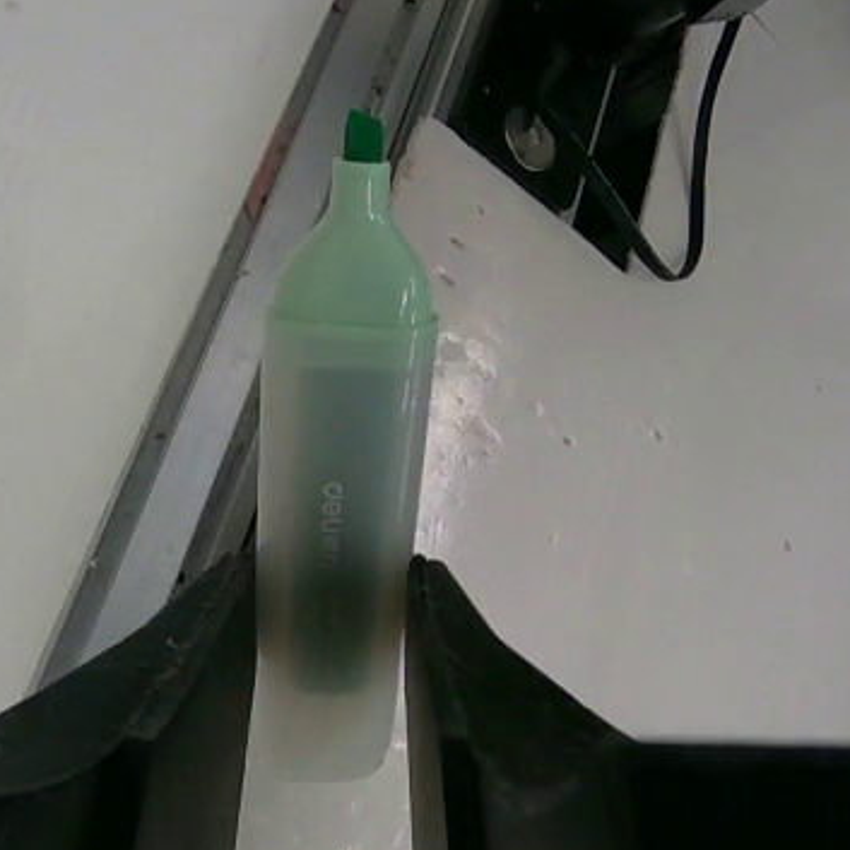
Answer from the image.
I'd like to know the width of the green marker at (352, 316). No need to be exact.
2 centimeters wide.
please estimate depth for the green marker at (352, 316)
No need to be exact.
Close to 12 centimeters.
